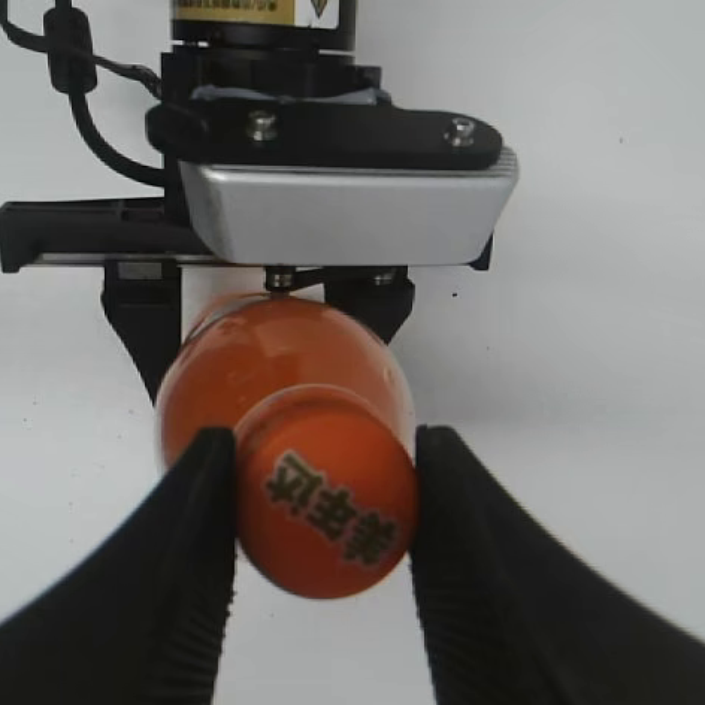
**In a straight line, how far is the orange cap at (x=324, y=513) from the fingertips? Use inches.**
I'd put it at 0.5 in.

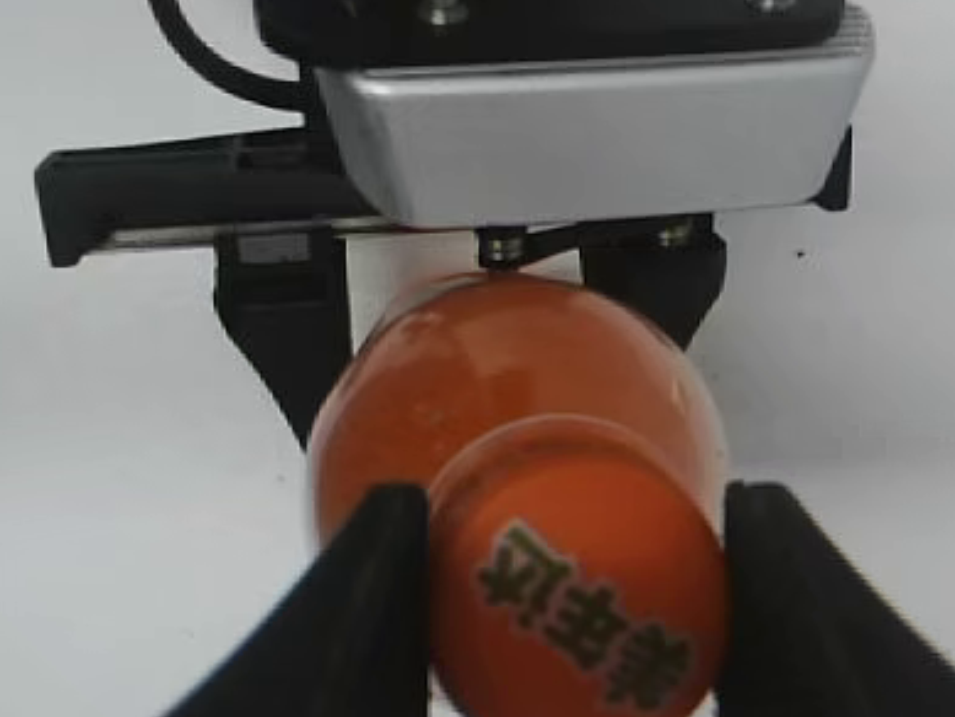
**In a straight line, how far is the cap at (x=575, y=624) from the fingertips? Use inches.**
I'd put it at 0.5 in.

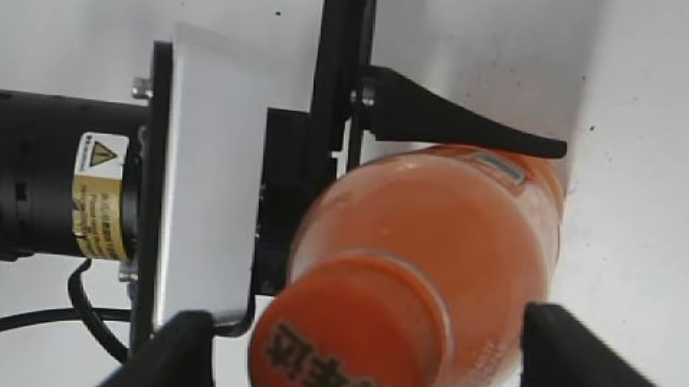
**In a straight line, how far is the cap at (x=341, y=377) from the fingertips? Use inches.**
I'd put it at 0.6 in.

